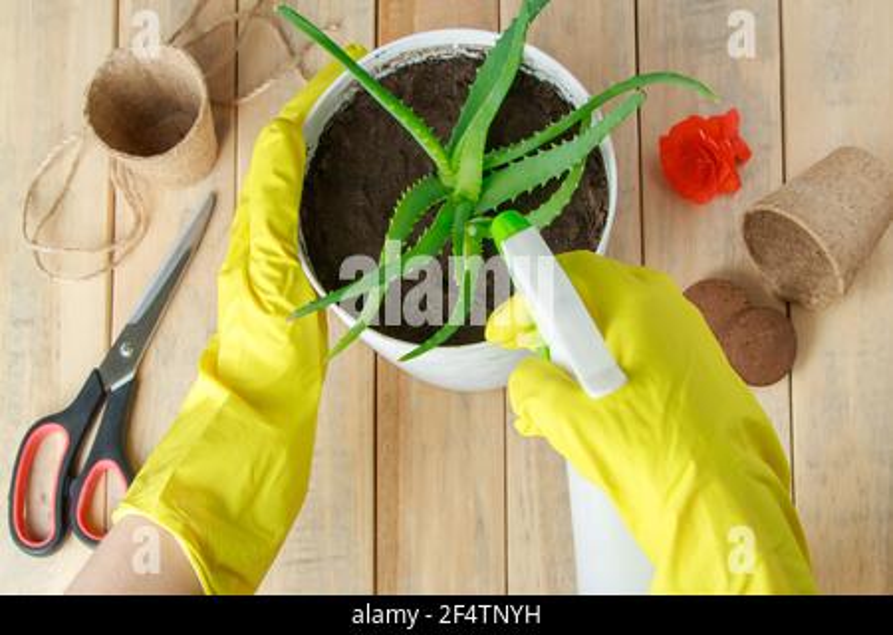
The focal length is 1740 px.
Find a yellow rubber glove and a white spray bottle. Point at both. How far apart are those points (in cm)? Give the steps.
Yellow rubber glove: at (247, 383), depth ≈ 93.4 cm
White spray bottle: at (598, 380), depth ≈ 77.6 cm
Offset across the image ≈ 17.5 cm
Depth offset = 93.4 - 77.6 = 15.8 cm
Distance = √(offset across the image² + depth offset²) = √(17.5² + 15.8²) = 23.6 cm
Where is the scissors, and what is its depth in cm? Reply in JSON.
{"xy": [86, 413], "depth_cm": 98.3}
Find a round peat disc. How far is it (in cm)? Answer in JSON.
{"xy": [761, 346], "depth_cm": 96.8}
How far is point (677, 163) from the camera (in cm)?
99.4
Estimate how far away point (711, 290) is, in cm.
98.1
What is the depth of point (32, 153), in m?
1.038
